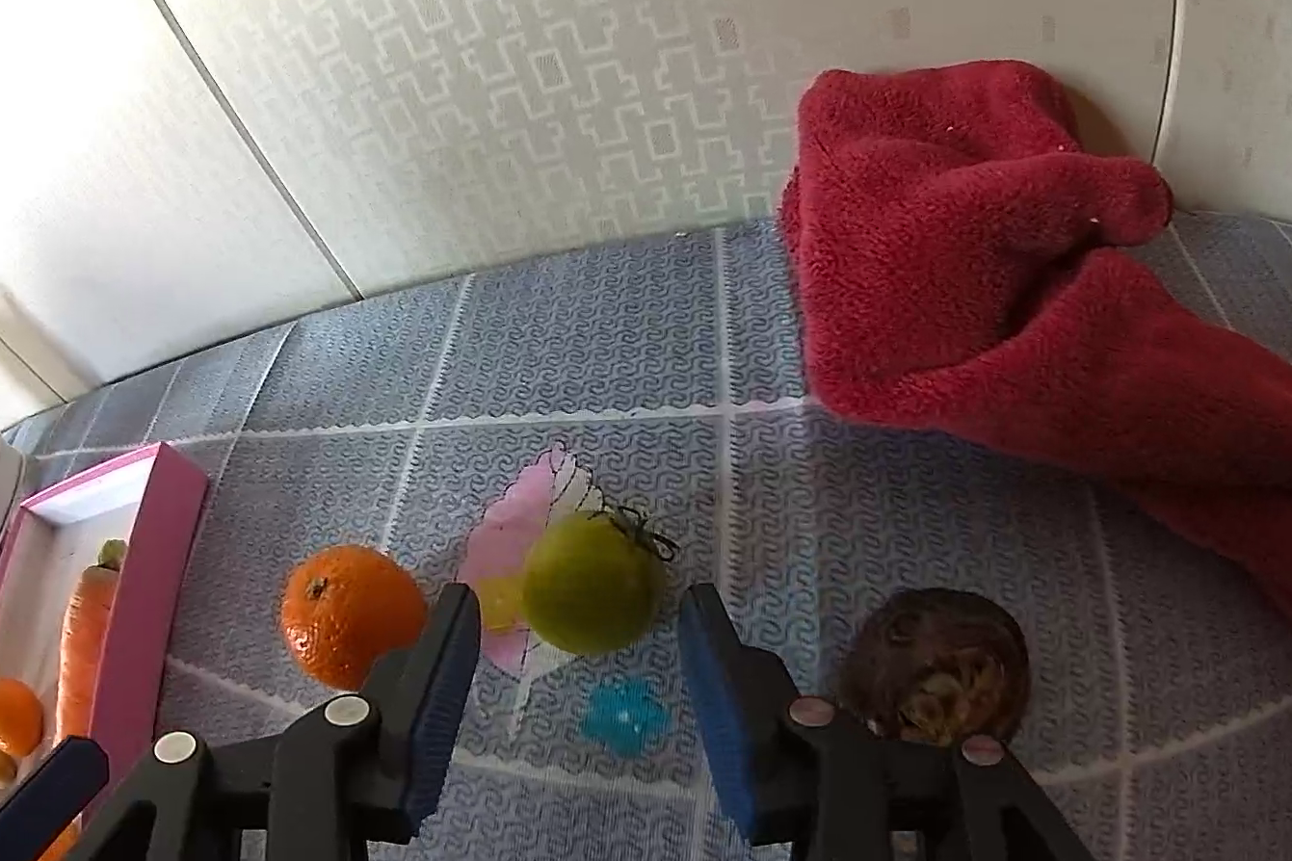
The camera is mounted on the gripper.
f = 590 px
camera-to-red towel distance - 4.1 inches.
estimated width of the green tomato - 1.2 inches.
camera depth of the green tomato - 4.8 inches.
